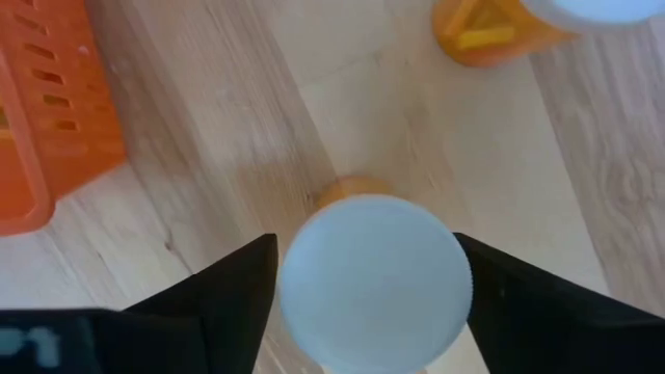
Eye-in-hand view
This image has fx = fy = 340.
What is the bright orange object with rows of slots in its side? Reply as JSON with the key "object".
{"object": "plastic basket"}
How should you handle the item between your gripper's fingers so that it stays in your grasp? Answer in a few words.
Keep a firm, steady grip.
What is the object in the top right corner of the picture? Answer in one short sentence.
It is an orange container with a white lid.
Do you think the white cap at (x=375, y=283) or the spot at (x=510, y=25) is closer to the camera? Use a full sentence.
Of the white cap at (x=375, y=283) and the spot at (x=510, y=25), the camera is closer to the white cap.
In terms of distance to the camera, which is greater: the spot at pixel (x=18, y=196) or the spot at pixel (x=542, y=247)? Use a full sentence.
As for the spot at pixel (x=18, y=196) and the spot at pixel (x=542, y=247), the farther away is the spot at pixel (x=542, y=247).
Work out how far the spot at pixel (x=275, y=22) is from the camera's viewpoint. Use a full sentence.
From the viewpoint of this photo, the spot at pixel (x=275, y=22) is 129 millimeters away.
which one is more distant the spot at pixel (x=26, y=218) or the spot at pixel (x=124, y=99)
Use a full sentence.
Of the spot at pixel (x=26, y=218) and the spot at pixel (x=124, y=99), the camera is farther from the spot at pixel (x=124, y=99).
